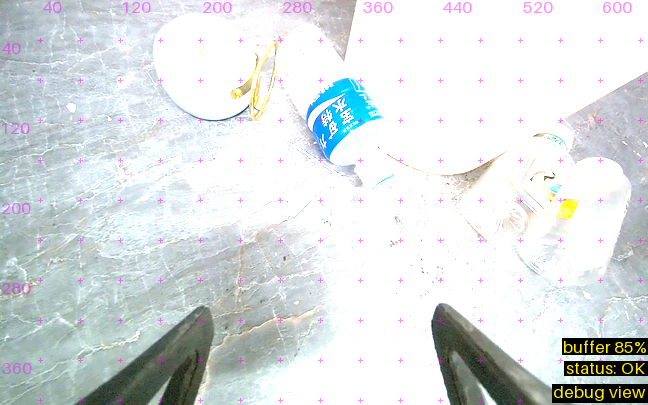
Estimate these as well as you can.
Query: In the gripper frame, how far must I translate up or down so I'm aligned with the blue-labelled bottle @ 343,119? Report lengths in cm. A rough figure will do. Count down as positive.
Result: -5
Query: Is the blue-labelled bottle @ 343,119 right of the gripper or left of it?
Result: right
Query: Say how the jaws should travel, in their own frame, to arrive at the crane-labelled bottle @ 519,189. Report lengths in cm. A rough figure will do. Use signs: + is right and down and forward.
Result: (+17, +0, +11)
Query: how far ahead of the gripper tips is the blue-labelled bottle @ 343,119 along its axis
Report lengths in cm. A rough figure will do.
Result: 13
